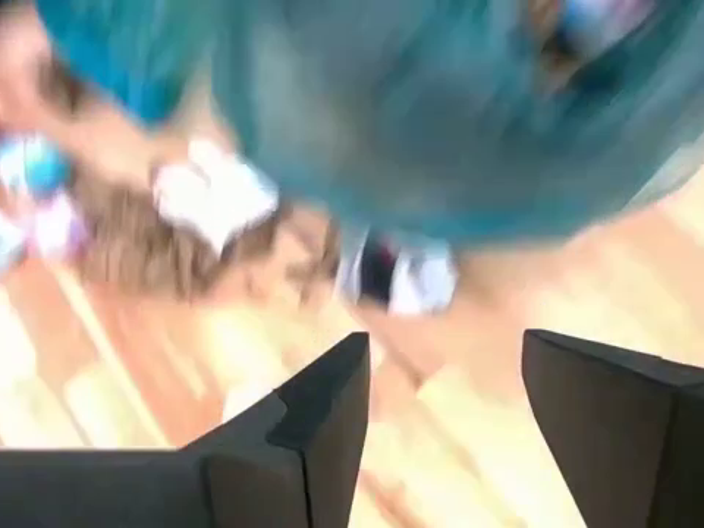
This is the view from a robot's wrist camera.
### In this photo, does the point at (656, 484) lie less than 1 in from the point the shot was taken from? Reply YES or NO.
NO

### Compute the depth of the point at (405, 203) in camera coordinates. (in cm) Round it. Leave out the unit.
20

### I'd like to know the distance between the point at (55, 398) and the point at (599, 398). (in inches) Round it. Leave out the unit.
17

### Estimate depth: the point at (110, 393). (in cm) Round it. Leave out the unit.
39

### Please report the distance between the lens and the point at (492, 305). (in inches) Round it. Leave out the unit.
13

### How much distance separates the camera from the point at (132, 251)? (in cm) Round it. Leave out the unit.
38

